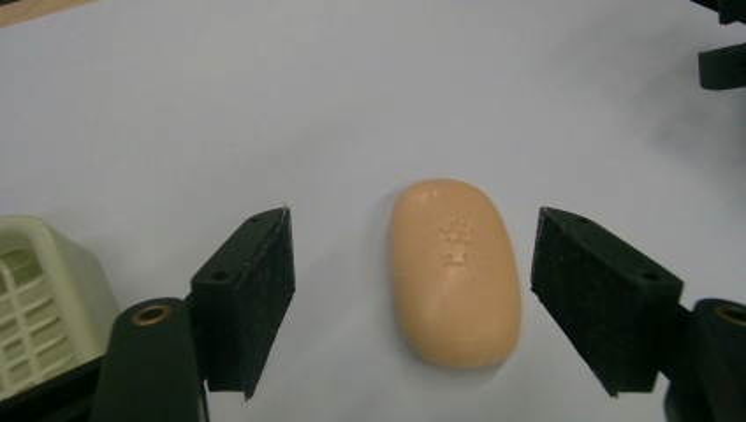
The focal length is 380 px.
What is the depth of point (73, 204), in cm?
19.7
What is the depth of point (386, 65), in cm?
27.3
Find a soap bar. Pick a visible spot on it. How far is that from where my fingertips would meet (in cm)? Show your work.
Where the fingertips would meet: at (405, 236), depth ≈ 11.4 cm
Soap bar: at (454, 273), depth ≈ 16.4 cm
Forward = object depth - fingertip depth = 16.4 - 11.4 = 5.0 cm
Right of the fingertips ≈ 2.5 cm
Down from the fingertips ≈ 1.9 cm
Straight-line distance = √(forward² + right² + down²) = √(5.0² + 2.5² + 1.9²) = 5.9 cm
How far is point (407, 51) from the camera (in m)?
0.283
